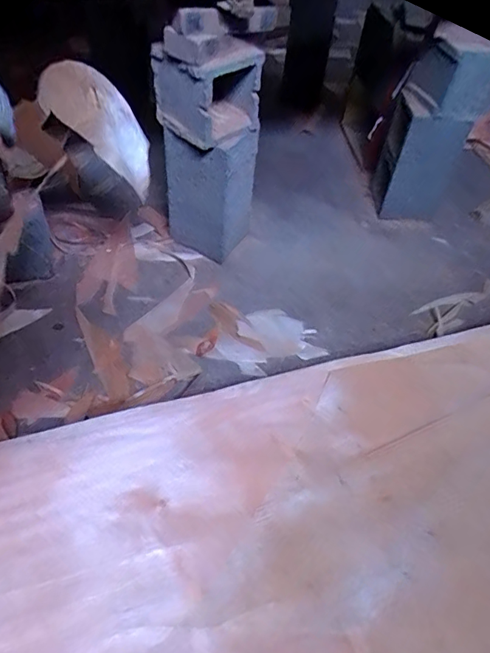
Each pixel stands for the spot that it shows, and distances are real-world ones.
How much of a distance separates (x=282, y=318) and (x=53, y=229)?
0.786 metres

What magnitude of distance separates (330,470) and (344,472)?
0.016m

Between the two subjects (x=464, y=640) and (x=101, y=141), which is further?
(x=101, y=141)

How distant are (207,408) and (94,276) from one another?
2.995ft

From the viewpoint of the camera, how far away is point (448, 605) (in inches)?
18.15

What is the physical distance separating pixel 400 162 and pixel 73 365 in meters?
1.193

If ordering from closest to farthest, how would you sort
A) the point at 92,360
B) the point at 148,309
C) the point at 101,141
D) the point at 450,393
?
the point at 450,393 → the point at 101,141 → the point at 92,360 → the point at 148,309

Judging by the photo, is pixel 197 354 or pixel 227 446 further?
pixel 197 354

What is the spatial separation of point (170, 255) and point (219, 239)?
20.2cm

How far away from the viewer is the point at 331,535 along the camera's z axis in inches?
19.89

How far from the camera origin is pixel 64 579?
1.502 ft

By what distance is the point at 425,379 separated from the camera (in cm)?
69.6

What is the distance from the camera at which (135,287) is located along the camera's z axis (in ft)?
4.574

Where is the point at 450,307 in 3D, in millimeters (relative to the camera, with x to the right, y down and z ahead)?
(611, -57, 1408)

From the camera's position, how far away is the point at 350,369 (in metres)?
0.685

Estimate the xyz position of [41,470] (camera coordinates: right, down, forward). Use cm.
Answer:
(-22.7, 16.0, 52.7)

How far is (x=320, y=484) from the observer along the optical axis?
54.6cm

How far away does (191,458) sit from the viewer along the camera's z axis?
0.558m

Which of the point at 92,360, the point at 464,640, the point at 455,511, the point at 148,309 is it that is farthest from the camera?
the point at 148,309

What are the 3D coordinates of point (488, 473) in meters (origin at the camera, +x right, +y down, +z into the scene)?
(0.299, 0.181, 0.582)

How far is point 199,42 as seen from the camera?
100.3 cm

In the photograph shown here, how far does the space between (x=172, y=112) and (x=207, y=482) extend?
956mm

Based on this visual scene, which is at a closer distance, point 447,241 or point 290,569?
point 290,569
